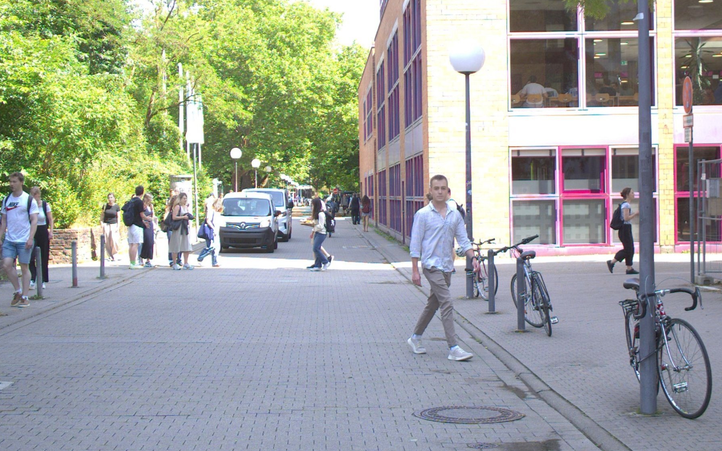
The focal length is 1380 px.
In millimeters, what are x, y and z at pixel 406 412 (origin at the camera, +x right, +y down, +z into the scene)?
(345, 1392, 10332)

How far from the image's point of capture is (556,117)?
34.3 meters

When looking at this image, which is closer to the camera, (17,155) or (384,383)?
(384,383)

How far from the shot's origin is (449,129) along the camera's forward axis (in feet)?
112

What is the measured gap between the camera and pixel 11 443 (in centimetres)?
870

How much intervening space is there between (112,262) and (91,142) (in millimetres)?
2957

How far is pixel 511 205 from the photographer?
34265mm

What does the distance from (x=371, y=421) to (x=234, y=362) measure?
4008 mm

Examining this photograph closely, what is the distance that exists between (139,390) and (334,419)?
236 centimetres

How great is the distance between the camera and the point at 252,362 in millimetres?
13453

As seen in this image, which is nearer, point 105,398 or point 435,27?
point 105,398

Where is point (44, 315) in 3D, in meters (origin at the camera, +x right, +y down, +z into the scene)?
(-4.27, 1.21, 18.57)

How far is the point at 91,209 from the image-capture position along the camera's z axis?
33.0m

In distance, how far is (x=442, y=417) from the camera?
32.7 ft

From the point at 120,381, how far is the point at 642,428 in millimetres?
4767

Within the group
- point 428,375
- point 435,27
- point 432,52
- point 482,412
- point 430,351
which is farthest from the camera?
point 435,27

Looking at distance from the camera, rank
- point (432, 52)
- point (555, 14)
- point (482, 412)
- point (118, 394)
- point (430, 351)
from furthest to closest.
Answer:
point (555, 14), point (432, 52), point (430, 351), point (118, 394), point (482, 412)

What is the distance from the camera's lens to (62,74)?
34453 millimetres

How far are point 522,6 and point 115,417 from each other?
3381 centimetres

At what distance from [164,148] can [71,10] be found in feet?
91.1

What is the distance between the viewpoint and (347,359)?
13.9m

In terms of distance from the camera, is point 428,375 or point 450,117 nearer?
point 428,375

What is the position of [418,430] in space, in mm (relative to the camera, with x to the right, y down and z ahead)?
(388, 1385, 9353)
